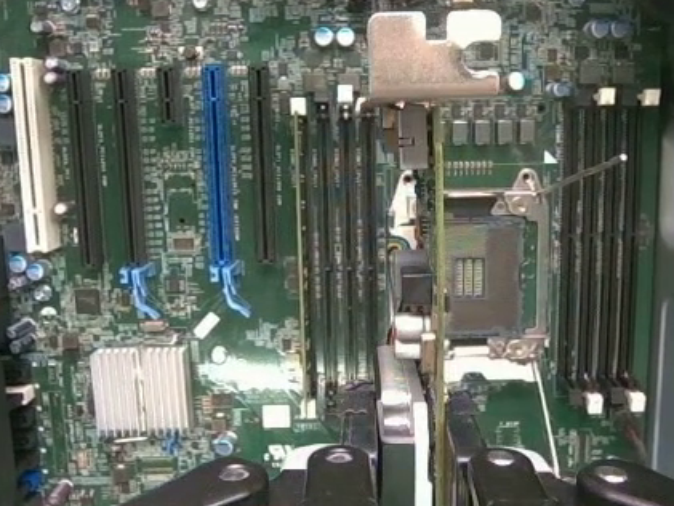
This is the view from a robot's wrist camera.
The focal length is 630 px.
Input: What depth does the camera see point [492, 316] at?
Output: 11.9in
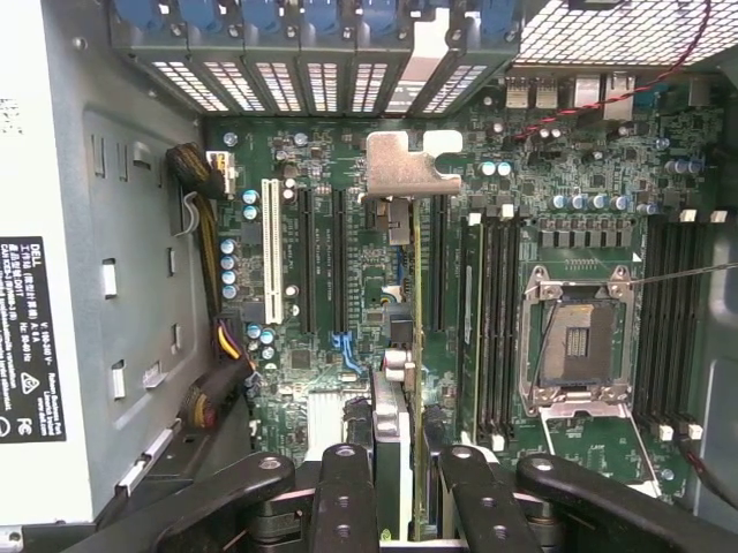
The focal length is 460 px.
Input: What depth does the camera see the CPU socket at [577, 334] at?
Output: 11.8in
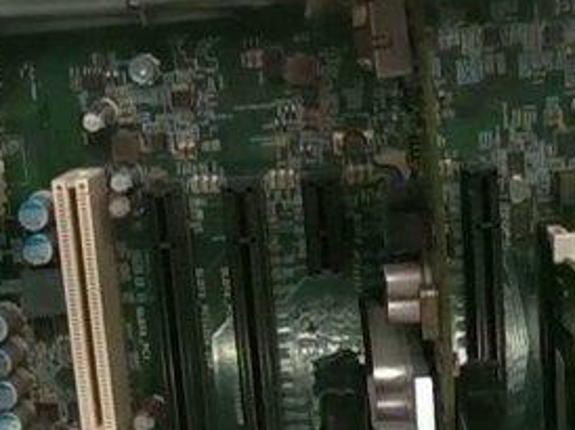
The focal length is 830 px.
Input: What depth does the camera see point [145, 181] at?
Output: 8.7in
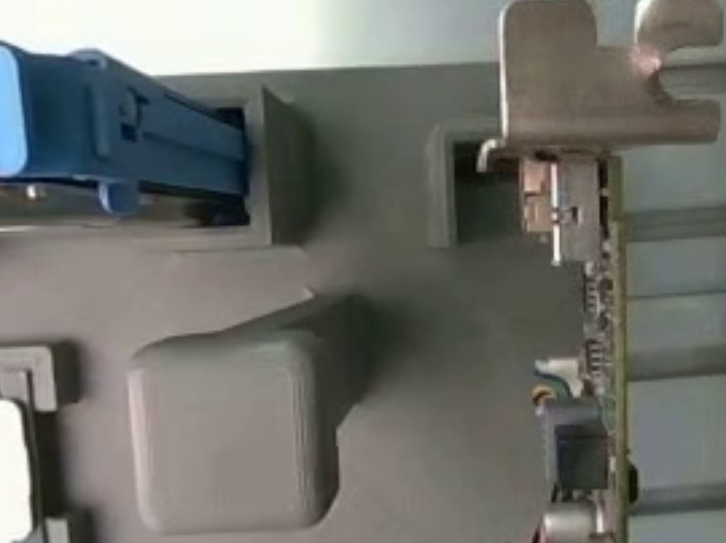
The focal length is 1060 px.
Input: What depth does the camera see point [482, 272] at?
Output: 11.6in
